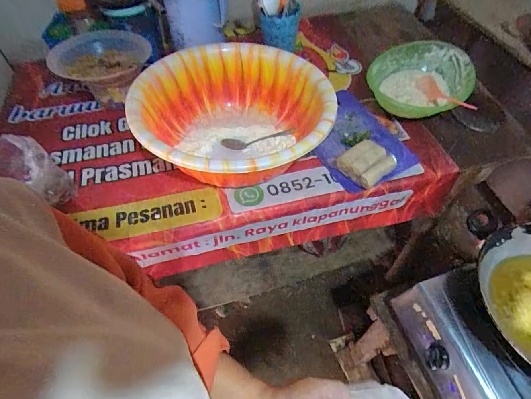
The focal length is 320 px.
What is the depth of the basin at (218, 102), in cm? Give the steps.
Edges: (124, 111), (337, 111)
Actual size ≈ 44.0 cm
Apparent size = 337 - 124 = 213 px
Depth = focal length × actual size / apparent size = 320 × 44.0 / 213 = 66.1 cm
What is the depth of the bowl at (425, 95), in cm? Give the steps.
Edges: (365, 79), (476, 79)
Actual size ≈ 27.8 cm
Apparent size = 476 - 365 = 111 px
Depth = focal length × actual size / apparent size = 320 × 27.8 / 111 = 80.1 cm
